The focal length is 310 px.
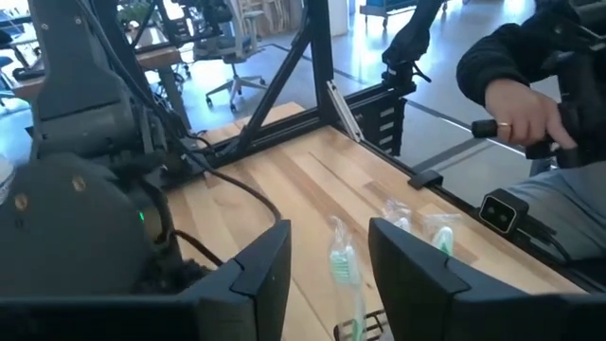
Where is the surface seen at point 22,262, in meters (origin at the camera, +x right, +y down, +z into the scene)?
(-0.122, 0.039, 0.131)

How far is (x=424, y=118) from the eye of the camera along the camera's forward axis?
247.2 centimetres

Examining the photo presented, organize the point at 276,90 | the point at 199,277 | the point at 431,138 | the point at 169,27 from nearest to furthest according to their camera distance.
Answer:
1. the point at 199,277
2. the point at 276,90
3. the point at 169,27
4. the point at 431,138

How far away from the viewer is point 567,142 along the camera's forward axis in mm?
375

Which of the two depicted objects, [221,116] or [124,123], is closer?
[124,123]

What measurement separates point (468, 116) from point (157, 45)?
226.0 centimetres

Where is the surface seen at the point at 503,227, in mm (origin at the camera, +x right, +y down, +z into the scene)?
(269, 74, 412)

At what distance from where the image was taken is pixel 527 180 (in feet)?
2.623

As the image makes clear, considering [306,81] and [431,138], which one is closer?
[431,138]

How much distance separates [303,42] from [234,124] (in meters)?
0.302

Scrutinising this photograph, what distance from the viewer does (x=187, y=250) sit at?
1.548 feet

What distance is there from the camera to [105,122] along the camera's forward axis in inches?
8.27

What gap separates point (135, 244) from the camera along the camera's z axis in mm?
161

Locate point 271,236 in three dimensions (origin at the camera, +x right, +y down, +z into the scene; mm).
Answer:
(-10, 18, 88)

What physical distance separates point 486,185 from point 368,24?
402.2cm

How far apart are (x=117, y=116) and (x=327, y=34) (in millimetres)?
509

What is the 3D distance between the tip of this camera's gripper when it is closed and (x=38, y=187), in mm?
137

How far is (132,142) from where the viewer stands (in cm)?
21.4

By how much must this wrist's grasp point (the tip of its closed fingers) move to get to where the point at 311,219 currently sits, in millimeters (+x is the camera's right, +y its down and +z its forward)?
(1, 55, 386)

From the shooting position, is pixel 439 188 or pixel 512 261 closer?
pixel 512 261

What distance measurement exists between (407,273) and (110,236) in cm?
14.1

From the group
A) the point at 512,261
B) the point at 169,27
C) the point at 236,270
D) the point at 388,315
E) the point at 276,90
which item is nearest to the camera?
the point at 236,270

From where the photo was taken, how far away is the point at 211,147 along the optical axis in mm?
673

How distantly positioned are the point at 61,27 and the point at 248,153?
1.475ft

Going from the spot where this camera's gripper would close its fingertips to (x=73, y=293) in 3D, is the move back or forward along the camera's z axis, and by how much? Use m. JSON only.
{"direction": "forward", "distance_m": 0.027}

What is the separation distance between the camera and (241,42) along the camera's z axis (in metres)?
2.690

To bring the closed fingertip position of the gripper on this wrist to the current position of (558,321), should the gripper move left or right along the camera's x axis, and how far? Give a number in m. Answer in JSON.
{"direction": "right", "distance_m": 0.021}
